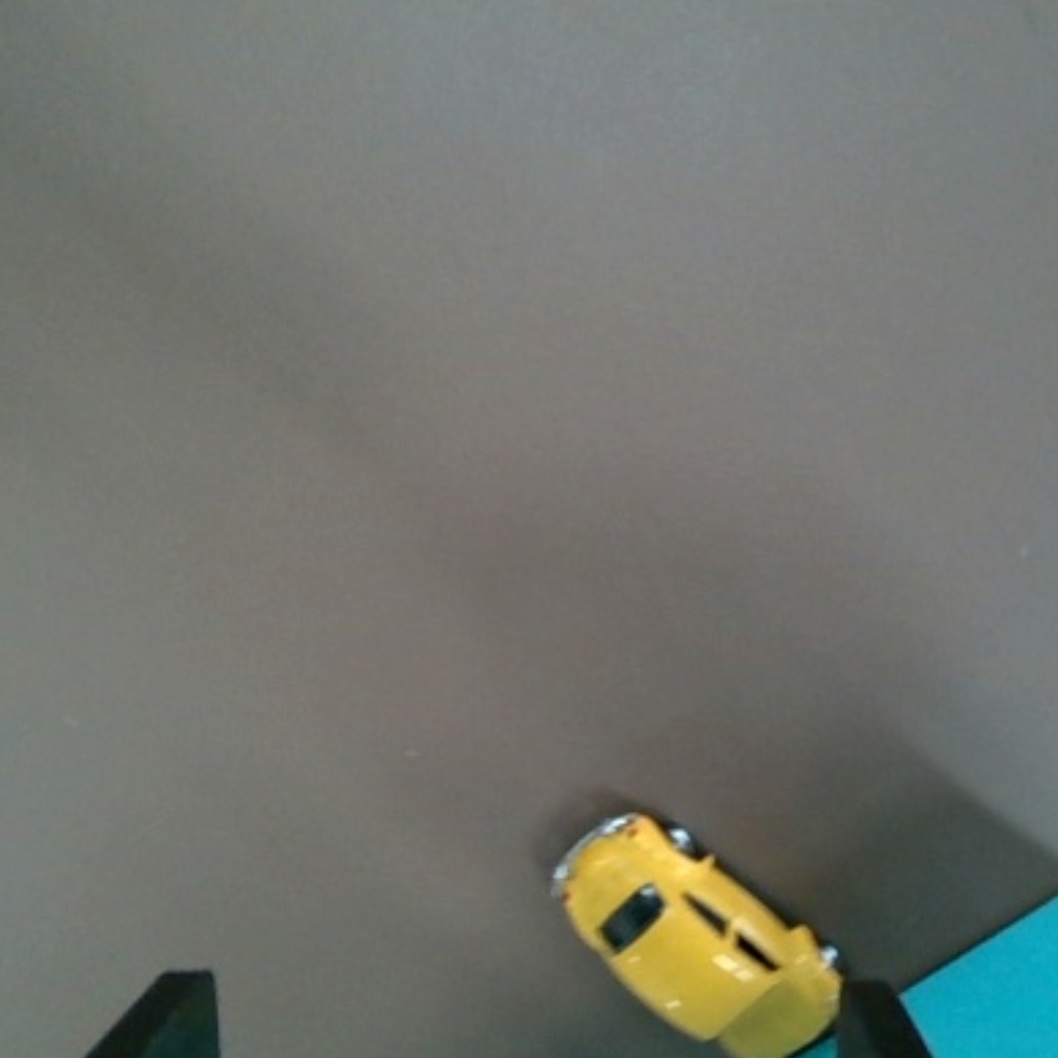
For a two-finger grasp, how wide is the yellow beetle car at (743, 980)?
[a] 76 mm
[b] 31 mm
[c] 119 mm
[d] 48 mm
[d] 48 mm
how long is the yellow beetle car at (743, 980)
[a] 55 mm
[b] 106 mm
[c] 204 mm
[b] 106 mm
